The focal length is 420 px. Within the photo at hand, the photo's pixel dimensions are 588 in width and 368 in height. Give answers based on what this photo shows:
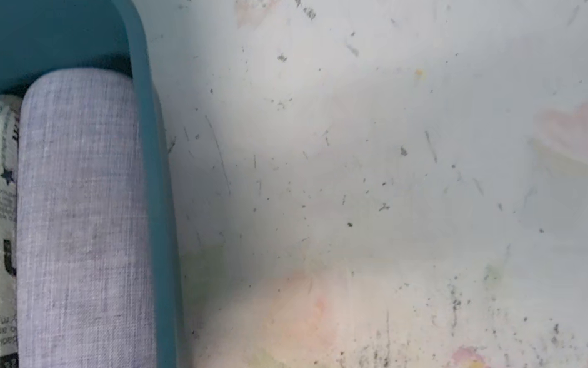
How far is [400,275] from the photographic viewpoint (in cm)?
23.2

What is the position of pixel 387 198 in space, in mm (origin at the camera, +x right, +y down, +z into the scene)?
(50, 9, 245)

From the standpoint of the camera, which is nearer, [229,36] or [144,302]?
[144,302]

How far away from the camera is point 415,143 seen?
254 mm

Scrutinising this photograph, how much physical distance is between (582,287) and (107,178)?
9.37 inches

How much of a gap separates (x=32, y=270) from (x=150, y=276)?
49 mm

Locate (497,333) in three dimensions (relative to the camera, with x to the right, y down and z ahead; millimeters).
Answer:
(101, 72, 223)

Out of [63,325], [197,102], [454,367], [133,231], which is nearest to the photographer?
[63,325]

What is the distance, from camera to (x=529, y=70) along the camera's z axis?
26.6 centimetres

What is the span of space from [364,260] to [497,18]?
0.503 ft

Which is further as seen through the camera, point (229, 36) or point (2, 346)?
point (229, 36)

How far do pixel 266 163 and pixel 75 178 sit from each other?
0.109 metres

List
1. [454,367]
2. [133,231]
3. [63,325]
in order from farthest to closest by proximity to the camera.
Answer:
[454,367]
[133,231]
[63,325]

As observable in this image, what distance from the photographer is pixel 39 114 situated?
189mm

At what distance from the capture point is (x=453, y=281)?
0.231 metres

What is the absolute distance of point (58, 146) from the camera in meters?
0.183

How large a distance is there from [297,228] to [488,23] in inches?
6.18

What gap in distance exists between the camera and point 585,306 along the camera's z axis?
227 mm

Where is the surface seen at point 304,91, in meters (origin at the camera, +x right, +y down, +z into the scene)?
(0.004, -0.050, 0.266)

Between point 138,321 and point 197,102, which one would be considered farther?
point 197,102

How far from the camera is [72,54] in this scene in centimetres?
24.5

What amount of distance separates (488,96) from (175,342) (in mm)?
212

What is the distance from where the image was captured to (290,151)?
254mm
